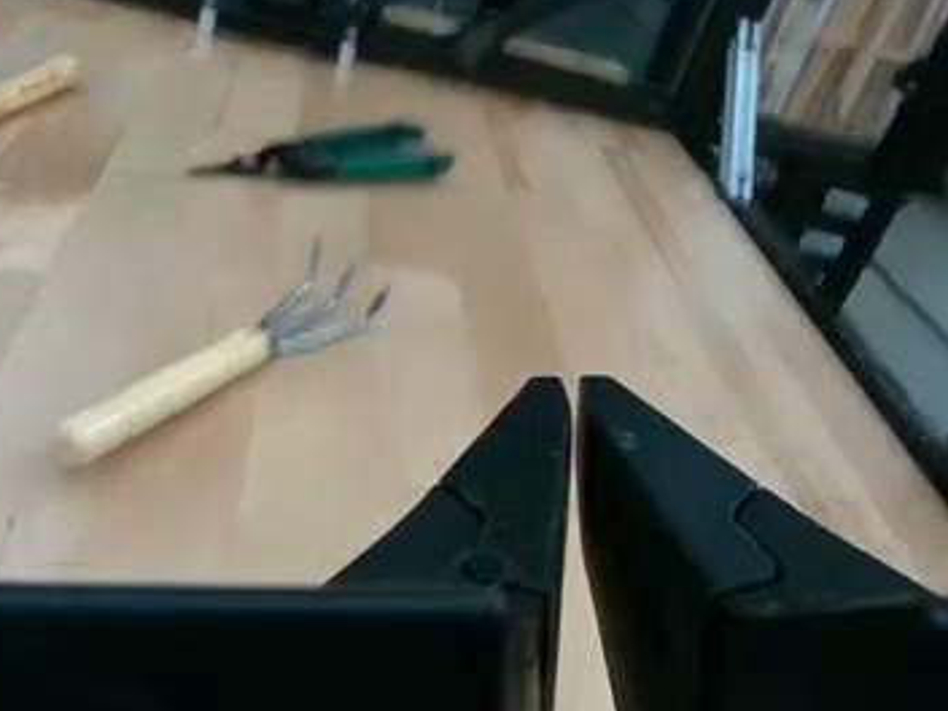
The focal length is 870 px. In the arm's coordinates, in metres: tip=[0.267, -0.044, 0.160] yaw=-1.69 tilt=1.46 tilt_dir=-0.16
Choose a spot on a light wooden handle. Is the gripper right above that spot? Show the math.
Light wooden handle: pixel (109, 424)
Where the gripper would land: below the image
Offset right in the image ≈ -0.094 m
Offset up in the image ≈ 0.142 m
Image right, in the arm's axes = (cos(yaw), sin(yaw)) = (cos(-1.69), sin(-1.69)) = (-0.119, -0.993)
Image up, in the arm's axes = (-sin(yaw), cos(yaw)) = (0.993, -0.119)
Move = offset right × image right + offset up × image up = -0.094 × (-0.119, -0.993) + 0.142 × (0.993, -0.119) = (0.152, 0.076) m
Goal = tip + move = (0.267, -0.044) + (0.152, 0.076) = (0.419, 0.032) m
Distance to move = √(0.152² + 0.076²) = 0.170 m
Lined up (within 0.02 m)? 0.170 ≥ 0.02, so no
